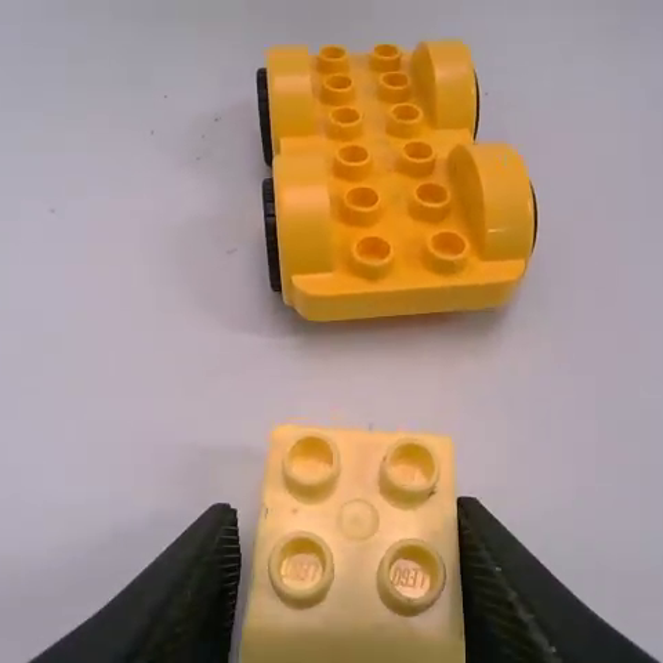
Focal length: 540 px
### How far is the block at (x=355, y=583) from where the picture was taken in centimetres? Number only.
7.9

